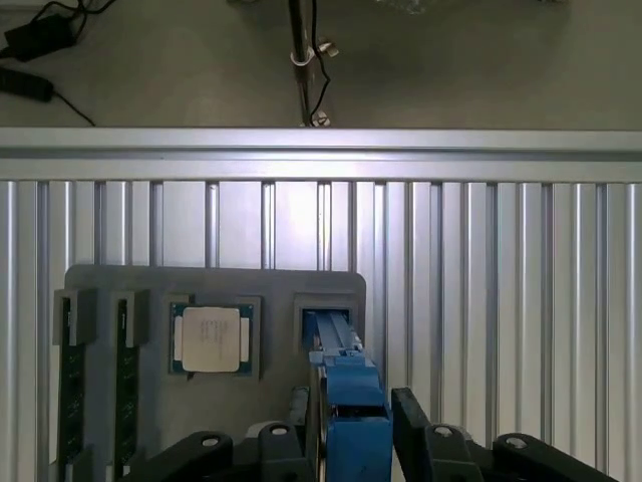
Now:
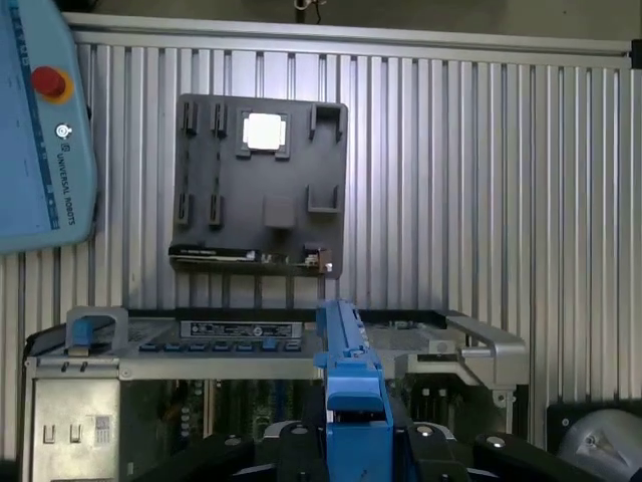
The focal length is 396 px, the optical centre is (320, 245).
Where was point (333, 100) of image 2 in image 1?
[342, 263]
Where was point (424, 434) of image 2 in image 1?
on the gripper
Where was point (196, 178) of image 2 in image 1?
[100, 415]
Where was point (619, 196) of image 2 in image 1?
out of view
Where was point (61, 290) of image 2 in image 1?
out of view
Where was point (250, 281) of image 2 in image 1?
out of view
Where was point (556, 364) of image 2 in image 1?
out of view
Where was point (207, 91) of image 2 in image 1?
[121, 257]
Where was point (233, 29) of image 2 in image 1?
[164, 144]
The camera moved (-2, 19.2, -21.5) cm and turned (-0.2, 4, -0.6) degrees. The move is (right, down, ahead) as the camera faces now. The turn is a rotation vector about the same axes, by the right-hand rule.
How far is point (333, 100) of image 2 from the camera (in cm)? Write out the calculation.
Match in image 1: (342, 263)
Lens distortion: small
Without the rotation = (342, 263) rotated by (0.2, -4, 0.6) degrees = (314, 262)
Disparity in y = 262 - 100 = 162 px
Pixels from centre = 262 - 245 = 17 px
Depth = (focal length * move down - pixels from centre * move ahead) / disparity = (396 * 19.2 - 17 * (-21.5)) / 162 = (7603.2 - (-365.5)) / 162 = 7968.7 / 162 = 49.2 cm
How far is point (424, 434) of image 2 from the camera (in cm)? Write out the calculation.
Match in image 1: it moves with the camera, so can't triangulate
Depth ≈ 10.8 cm
